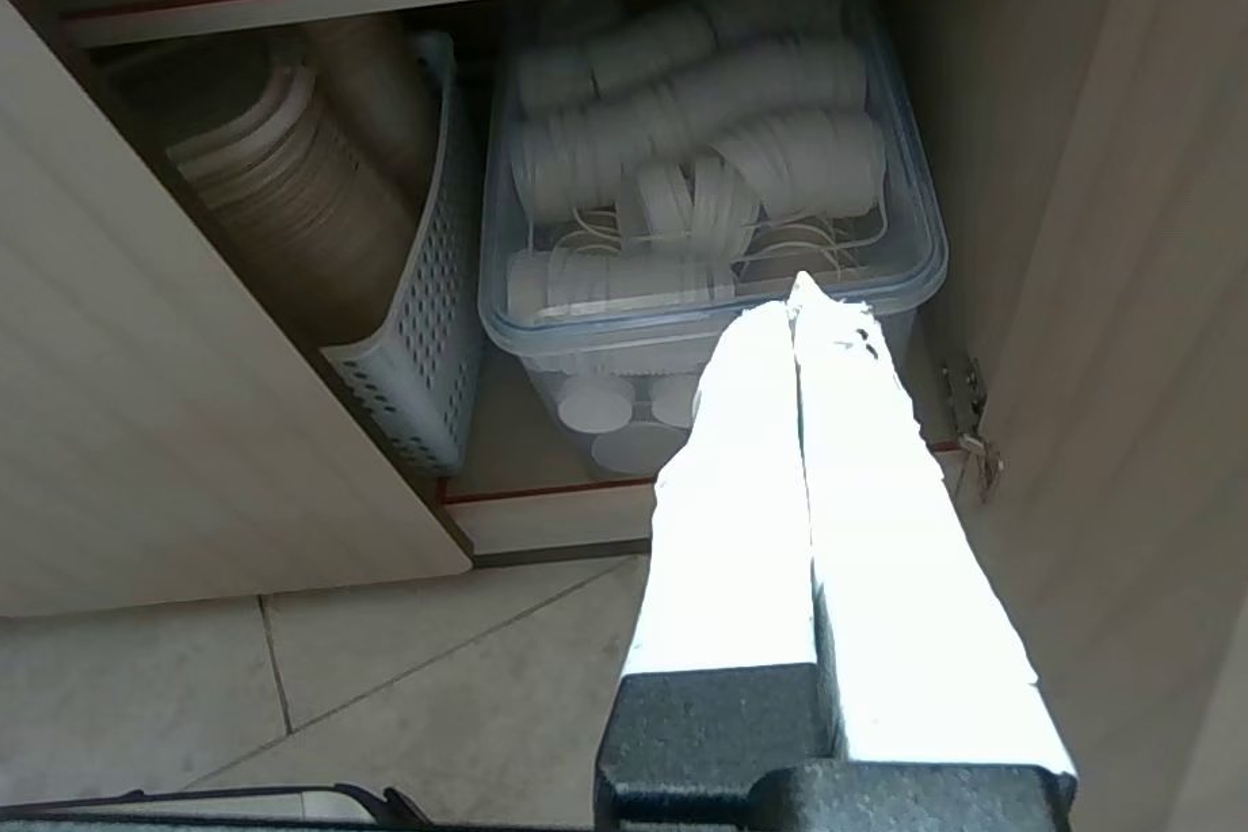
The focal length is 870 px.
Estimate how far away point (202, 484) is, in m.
0.58
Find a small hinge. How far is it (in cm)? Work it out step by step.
Position in the image: (968, 397)
Opposite edges: (957, 355), (989, 495)
Apparent span = √((989 − 957)² + (495 − 355)²) = 144 px
Physical span ≈ 10.5 cm
Distance from the camera = focal length × physical span / apparent span = 870 × 10.5 / 144 = 63.4 cm
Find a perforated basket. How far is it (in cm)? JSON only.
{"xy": [408, 370], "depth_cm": 63.9}
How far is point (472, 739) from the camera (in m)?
0.71
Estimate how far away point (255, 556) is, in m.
0.68
